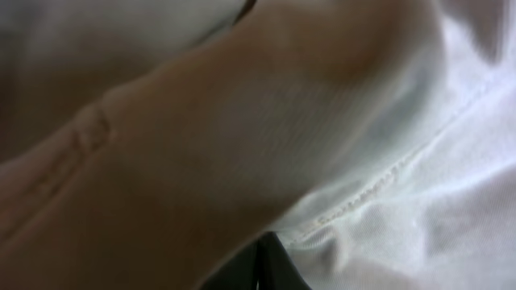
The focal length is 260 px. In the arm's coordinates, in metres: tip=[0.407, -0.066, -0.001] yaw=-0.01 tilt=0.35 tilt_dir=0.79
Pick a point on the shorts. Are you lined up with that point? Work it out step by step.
Shorts: pixel (266, 138)
Spot straight below the gripper: (246, 216)
Error right in the image ≈ 0.009 m
Error up in the image ≈ 0.034 m
Image right, in the arm's axes = (cos(yaw), sin(yaw)) = (cos(-0.01), sin(-0.01)) = (1.000, -0.010)
Image up, in the arm's axes = (-sin(yaw), cos(yaw)) = (0.010, 1.000)
Move = error right × image right + error up × image up = 0.009 × (1.000, -0.010) + 0.034 × (0.010, 1.000) = (0.009, 0.034) m
Target = tip + move = (0.407, -0.066) + (0.009, 0.034) = (0.416, -0.032) m
Distance to move = √(0.009² + 0.034²) = 0.035 m
Lined up (within 0.02 m)? 0.035 ≥ 0.02, so no
